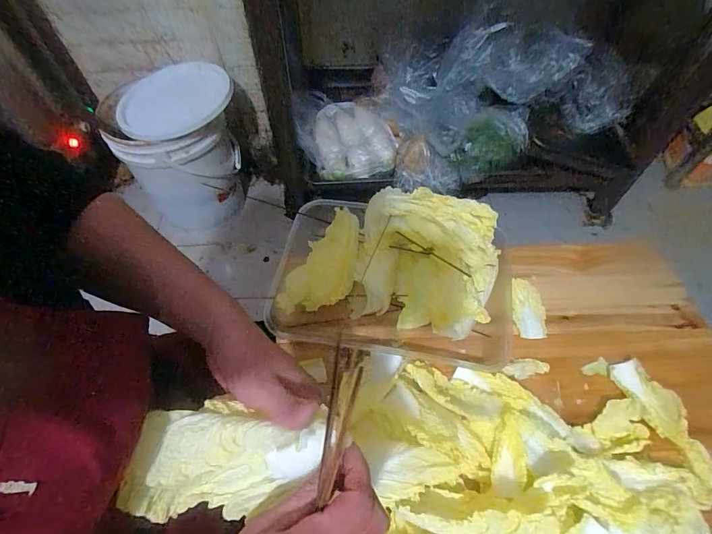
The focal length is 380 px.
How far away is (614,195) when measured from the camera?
144.5 centimetres

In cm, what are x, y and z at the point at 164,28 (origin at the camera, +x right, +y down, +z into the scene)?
(-54.7, -68.3, 109.8)

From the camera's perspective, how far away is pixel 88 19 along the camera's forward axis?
1049 mm

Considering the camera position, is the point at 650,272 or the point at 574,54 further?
the point at 574,54

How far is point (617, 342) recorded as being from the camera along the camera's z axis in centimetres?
60.7

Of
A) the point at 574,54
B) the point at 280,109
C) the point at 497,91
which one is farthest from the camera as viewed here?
the point at 280,109

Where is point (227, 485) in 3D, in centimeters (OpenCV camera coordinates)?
(-10.1, 17.2, 30.2)

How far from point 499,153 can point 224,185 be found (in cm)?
89.2

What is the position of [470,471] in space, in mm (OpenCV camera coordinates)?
(145, 259, 485)

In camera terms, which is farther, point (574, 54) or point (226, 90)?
point (226, 90)

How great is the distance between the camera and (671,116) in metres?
1.331

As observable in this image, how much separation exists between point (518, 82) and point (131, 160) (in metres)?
1.167

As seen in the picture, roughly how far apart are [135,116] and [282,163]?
21.85 inches

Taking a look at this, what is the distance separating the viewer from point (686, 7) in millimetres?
1102

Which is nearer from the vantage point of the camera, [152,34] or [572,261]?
[572,261]

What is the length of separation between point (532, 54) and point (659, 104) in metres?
0.565

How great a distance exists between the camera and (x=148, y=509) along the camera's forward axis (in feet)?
0.924

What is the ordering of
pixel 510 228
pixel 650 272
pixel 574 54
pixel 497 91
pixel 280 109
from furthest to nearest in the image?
1. pixel 510 228
2. pixel 280 109
3. pixel 497 91
4. pixel 574 54
5. pixel 650 272

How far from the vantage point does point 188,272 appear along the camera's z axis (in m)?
0.365

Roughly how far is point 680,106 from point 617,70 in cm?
25.2

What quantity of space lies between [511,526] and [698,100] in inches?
62.08

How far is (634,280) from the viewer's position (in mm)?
670

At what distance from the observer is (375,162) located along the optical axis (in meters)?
1.236
